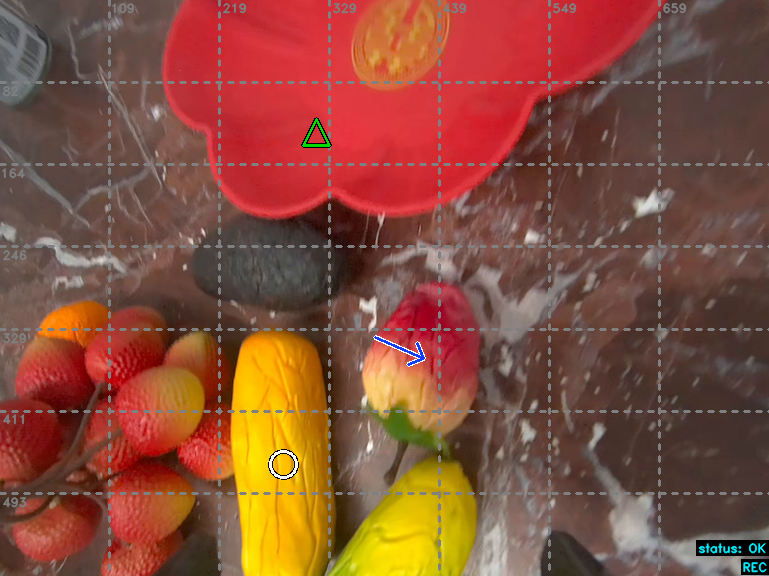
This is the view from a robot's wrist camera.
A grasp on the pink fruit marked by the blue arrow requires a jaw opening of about 4.5 cm.
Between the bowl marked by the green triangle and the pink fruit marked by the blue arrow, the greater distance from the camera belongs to the bowl.
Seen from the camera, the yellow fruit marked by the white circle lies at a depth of 18.2 cm.
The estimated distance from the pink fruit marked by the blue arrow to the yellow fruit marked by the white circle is 8.3 cm.
